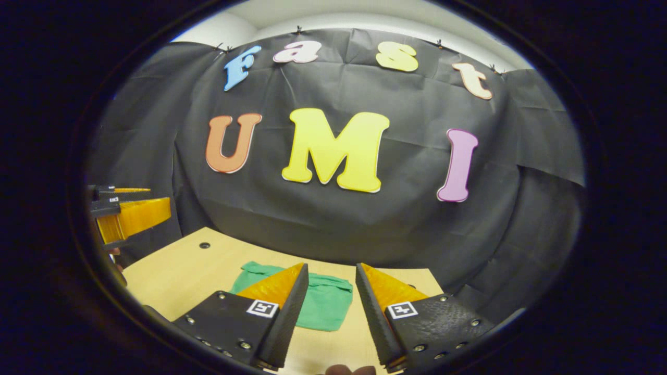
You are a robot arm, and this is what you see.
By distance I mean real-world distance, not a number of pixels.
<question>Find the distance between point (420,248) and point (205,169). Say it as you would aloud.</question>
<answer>one hundred four centimetres</answer>
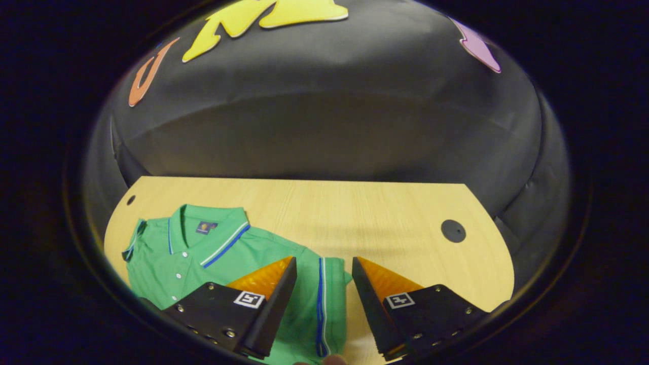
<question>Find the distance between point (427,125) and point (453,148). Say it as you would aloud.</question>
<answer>nine centimetres</answer>
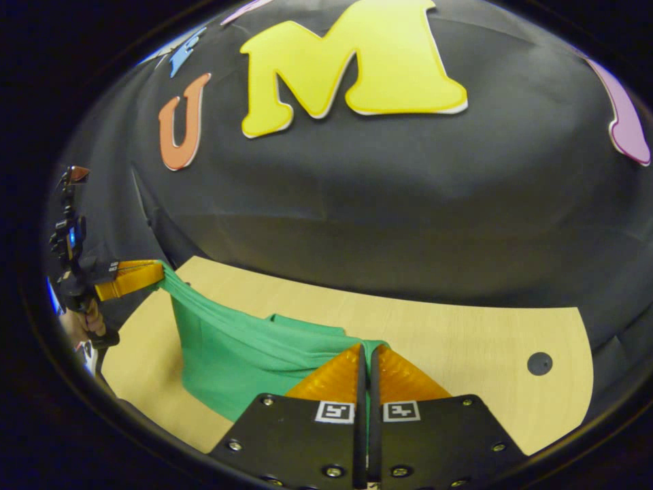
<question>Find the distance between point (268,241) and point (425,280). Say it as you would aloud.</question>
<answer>thirty-two centimetres</answer>
